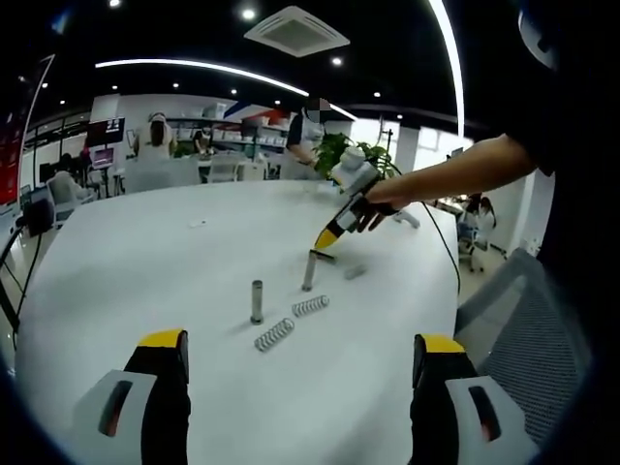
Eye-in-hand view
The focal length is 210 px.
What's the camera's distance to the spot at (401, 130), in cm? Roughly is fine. Roughly 420 cm
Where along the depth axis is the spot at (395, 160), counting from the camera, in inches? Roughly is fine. Roughly 179 in
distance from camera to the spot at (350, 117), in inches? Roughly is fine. Roughly 196 in
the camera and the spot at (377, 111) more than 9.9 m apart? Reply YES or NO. NO
